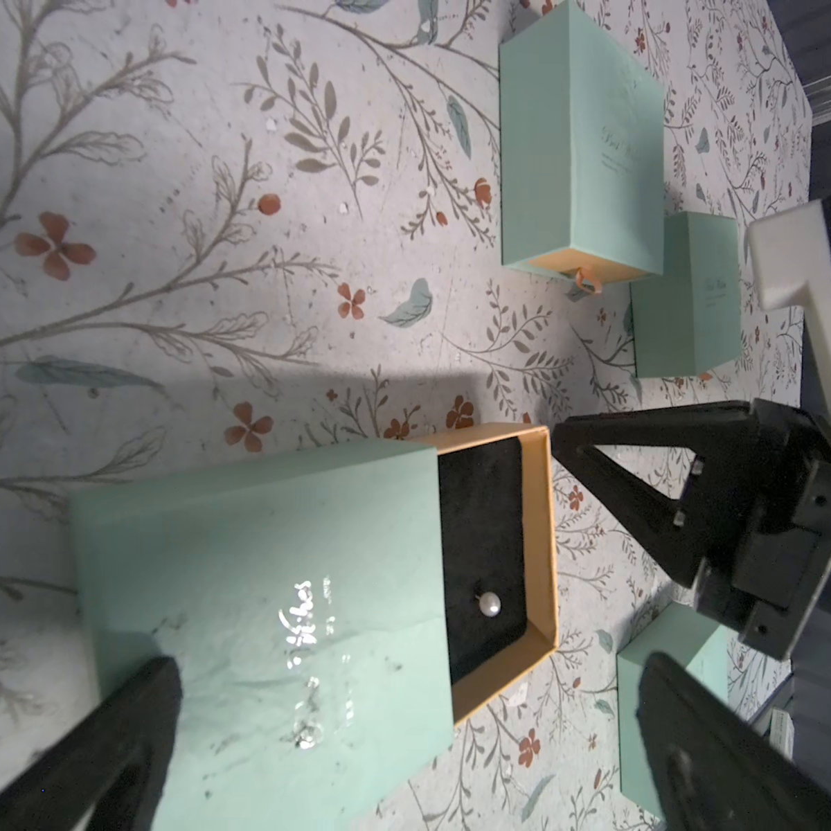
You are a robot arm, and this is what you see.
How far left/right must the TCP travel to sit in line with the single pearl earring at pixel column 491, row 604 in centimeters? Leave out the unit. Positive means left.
-3.2
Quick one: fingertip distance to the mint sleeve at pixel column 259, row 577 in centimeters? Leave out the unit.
3.7
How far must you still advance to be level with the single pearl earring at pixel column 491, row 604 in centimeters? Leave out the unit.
6.2
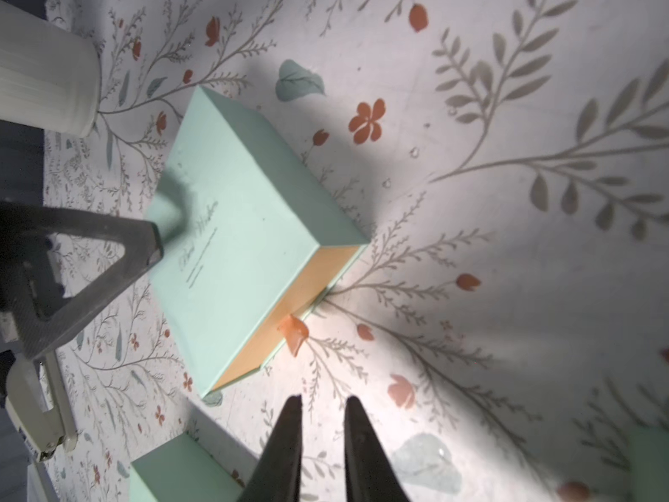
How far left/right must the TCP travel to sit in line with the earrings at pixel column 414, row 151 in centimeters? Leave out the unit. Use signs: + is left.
-3.2
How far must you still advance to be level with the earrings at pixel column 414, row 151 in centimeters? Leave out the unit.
4.8
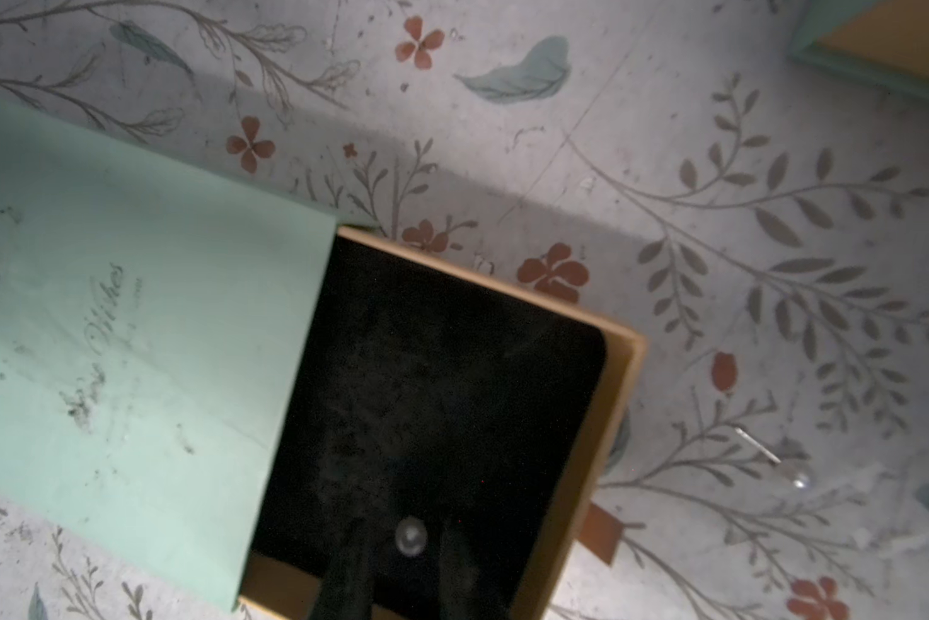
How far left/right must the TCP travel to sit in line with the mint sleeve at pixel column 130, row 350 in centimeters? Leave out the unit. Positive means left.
6.5
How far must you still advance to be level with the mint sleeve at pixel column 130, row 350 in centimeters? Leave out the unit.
2.0
